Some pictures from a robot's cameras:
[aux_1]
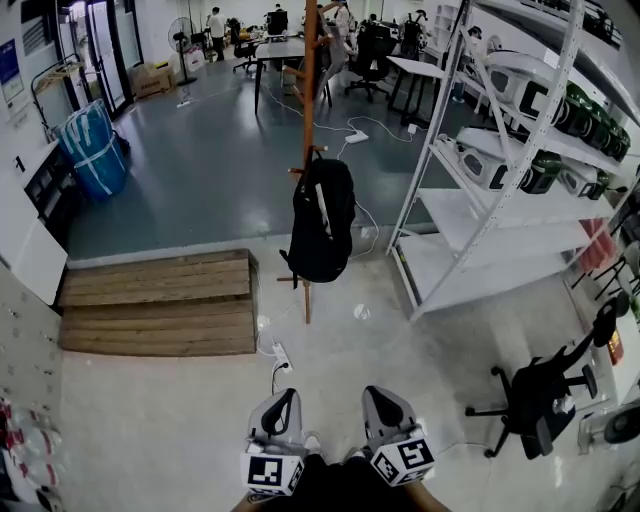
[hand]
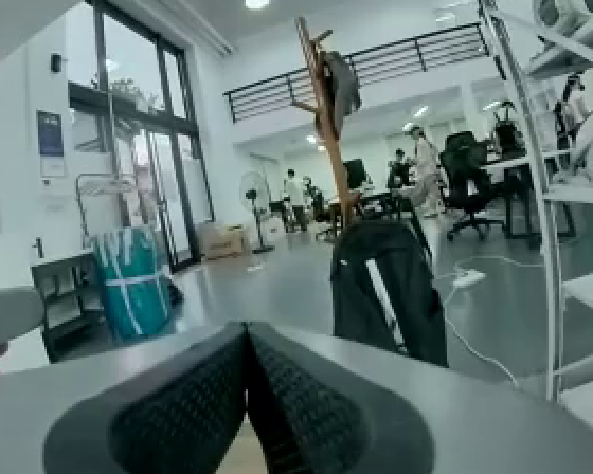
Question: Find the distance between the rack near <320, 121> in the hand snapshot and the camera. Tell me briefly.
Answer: 87 centimetres, roughly.

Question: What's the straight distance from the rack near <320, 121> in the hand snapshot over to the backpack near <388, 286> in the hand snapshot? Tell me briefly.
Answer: Straight line: 48 centimetres.

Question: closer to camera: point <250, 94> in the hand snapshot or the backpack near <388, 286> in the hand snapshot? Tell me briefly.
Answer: The backpack near <388, 286> in the hand snapshot is in front.

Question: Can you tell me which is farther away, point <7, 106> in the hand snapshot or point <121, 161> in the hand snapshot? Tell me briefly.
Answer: Point <121, 161> in the hand snapshot is further away.

